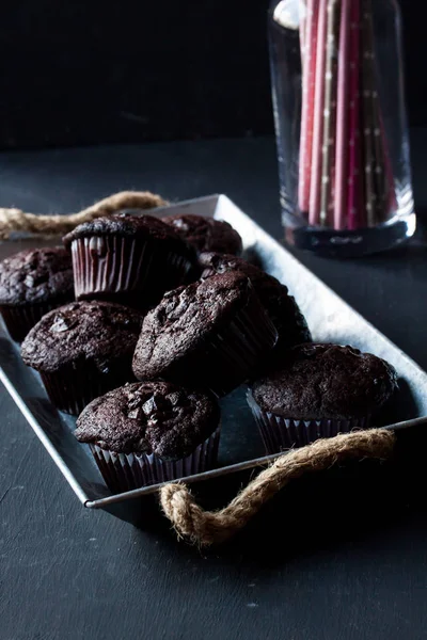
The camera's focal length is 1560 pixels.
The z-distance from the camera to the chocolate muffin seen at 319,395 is 0.802 meters.
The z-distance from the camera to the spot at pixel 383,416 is 0.833 meters.
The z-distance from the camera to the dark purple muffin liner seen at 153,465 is 0.787 meters.
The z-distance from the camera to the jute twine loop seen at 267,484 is 0.744 meters.
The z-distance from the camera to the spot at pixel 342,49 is 1.004 meters.
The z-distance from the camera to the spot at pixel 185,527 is 0.732 meters.
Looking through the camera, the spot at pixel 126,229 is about 0.915 meters away.
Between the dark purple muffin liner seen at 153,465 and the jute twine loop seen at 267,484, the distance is 0.071 meters.
